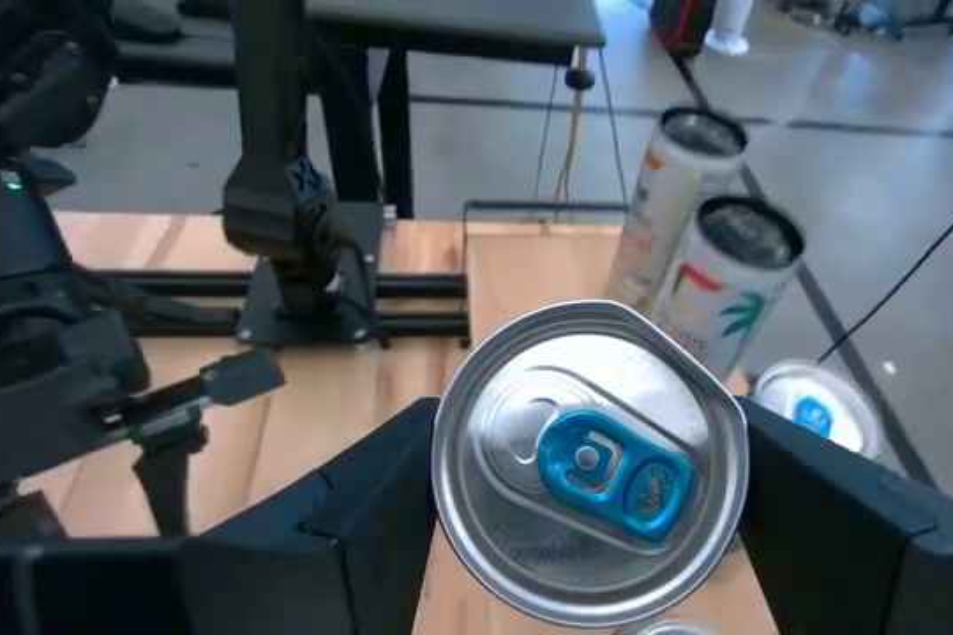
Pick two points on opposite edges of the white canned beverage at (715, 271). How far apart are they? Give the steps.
Real size ≈ 5.4 cm
Edges: (678, 248), (772, 308)
Size in pixels = √((772 − 678)² + (308 − 248)²) = 112 px
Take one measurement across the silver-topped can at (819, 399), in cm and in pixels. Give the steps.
Real size ≈ 5.3 cm
Edges: (766, 372), (882, 432)
Size in pixels = √((882 − 766)² + (432 − 372)²) = 131 px
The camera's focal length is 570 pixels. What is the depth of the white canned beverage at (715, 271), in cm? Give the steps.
Distance = focal length × real size / size in pixels = 570 × 5.4 / 112 = 27.5 cm
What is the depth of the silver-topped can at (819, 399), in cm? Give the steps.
Distance = focal length × real size / size in pixels = 570 × 5.3 / 131 = 23.1 cm
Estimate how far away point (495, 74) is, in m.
2.71
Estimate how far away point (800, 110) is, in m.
2.85
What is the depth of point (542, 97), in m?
2.60
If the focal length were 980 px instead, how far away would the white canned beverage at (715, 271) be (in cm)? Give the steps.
Distance = focal length × real size / size in pixels = 980 × 5.4 / 112 = 47.2 cm
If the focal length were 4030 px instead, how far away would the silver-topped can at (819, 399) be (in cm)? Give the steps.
Distance = focal length × real size / size in pixels = 4030 × 5.3 / 131 = 163.0 cm
